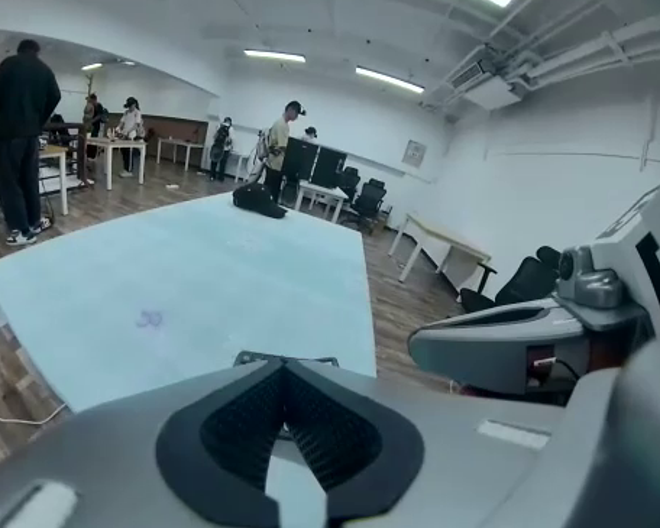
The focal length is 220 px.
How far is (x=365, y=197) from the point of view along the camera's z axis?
437.5 centimetres

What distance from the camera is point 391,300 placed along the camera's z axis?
89.21 inches

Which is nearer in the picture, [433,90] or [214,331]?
[214,331]

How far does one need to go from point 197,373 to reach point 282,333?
157 millimetres

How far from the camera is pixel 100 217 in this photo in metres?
1.504

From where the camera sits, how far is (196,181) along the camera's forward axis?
388.8cm

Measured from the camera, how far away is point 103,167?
2.856 m

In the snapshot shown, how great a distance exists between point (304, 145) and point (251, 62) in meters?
4.045

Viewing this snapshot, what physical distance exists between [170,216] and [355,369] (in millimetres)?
716

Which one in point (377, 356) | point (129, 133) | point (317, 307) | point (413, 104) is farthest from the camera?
point (413, 104)

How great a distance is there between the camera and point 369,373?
13.47 inches

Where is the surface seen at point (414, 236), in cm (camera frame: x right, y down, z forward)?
(198.6, -62.3, 507.0)

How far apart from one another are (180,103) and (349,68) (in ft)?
14.601

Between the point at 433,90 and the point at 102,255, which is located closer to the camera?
the point at 102,255

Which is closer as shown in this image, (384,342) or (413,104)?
(384,342)

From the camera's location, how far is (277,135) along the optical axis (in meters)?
2.402

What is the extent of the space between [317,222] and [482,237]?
2761 millimetres

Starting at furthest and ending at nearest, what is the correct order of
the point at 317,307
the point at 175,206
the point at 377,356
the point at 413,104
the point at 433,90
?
1. the point at 413,104
2. the point at 433,90
3. the point at 377,356
4. the point at 175,206
5. the point at 317,307

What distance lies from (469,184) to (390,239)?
1.830 meters

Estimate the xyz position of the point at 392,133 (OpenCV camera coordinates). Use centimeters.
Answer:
(152.4, -289.9, 452.2)

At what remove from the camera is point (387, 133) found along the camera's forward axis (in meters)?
4.528

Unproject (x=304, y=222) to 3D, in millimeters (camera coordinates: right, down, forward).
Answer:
(-118, -202, 1029)

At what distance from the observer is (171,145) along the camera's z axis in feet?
15.653
